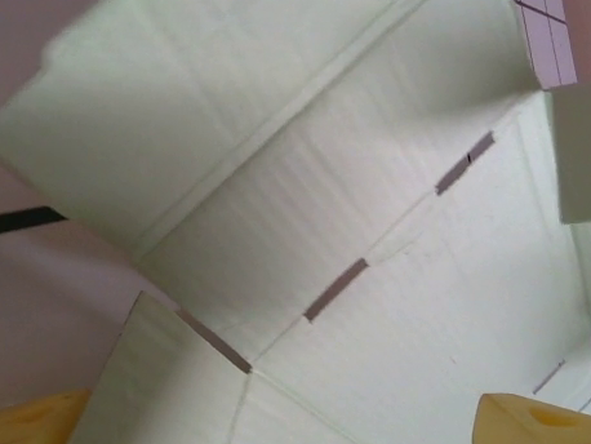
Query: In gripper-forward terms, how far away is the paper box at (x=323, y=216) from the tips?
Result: 3.2 centimeters.
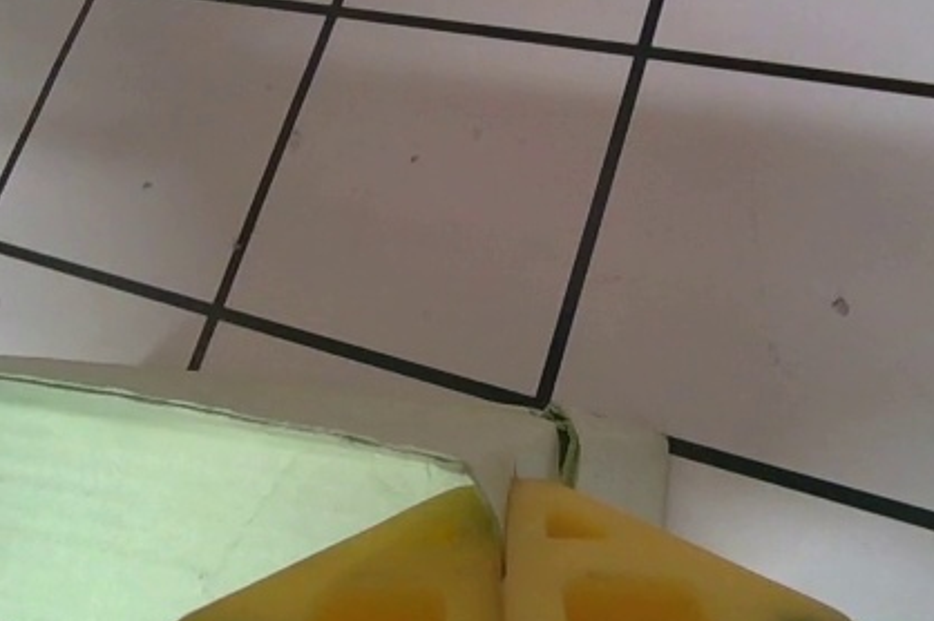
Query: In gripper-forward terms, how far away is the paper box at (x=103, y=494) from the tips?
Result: 2.3 centimeters.
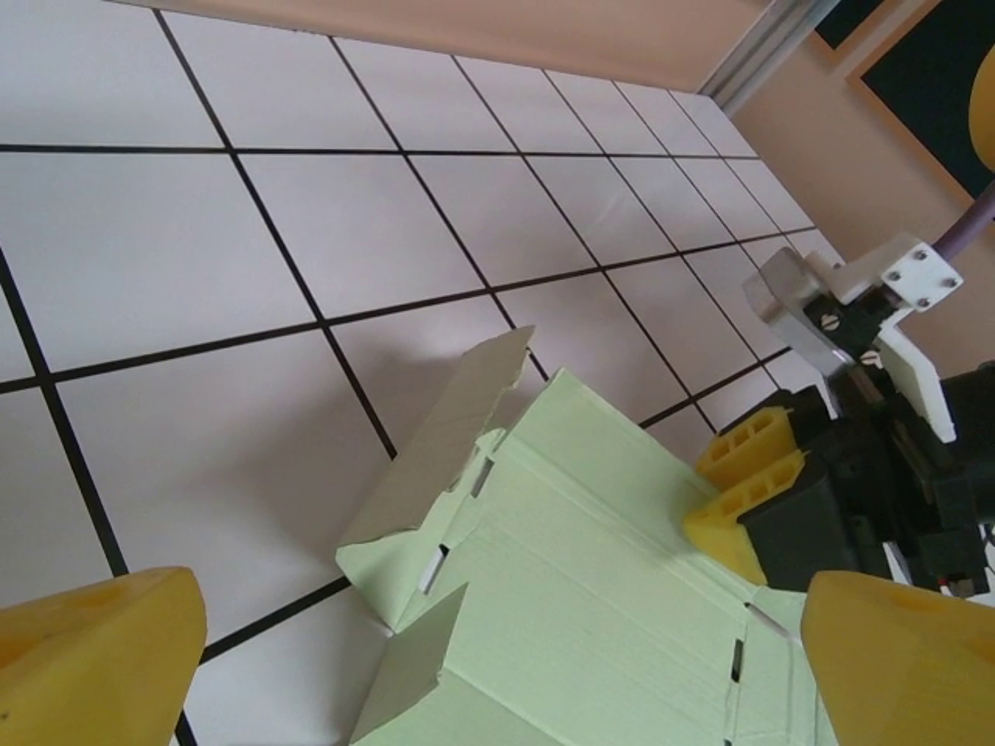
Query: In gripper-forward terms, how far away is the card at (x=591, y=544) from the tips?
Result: 14.2 centimeters.
